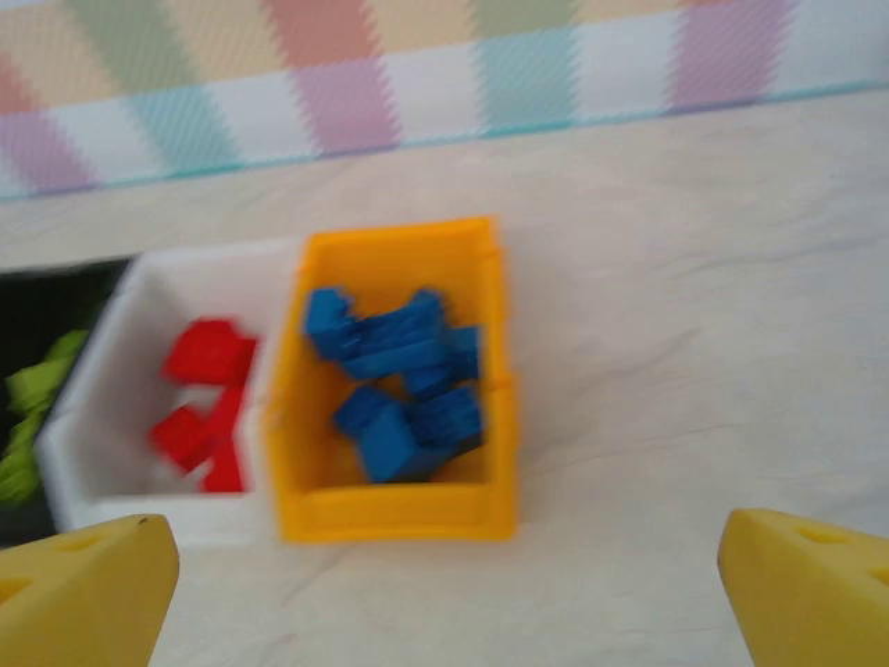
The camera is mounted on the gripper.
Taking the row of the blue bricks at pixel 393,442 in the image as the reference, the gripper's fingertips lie below it.
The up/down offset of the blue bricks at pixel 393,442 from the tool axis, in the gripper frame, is 10 cm down.
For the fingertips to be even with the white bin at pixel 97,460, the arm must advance 17 cm.
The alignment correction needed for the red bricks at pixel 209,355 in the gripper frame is 16 cm to the left and 10 cm down.
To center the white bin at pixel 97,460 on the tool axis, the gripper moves 19 cm to the left and 12 cm down.
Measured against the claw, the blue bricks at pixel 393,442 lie left.
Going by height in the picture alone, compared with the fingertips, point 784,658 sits lower.
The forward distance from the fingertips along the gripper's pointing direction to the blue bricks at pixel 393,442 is 16 cm.
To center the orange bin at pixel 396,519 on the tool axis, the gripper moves 2 cm to the left and 13 cm down.
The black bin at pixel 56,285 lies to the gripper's left.
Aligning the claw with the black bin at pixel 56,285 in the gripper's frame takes 27 cm to the left and 6 cm down.
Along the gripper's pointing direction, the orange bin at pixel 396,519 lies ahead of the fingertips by 13 cm.
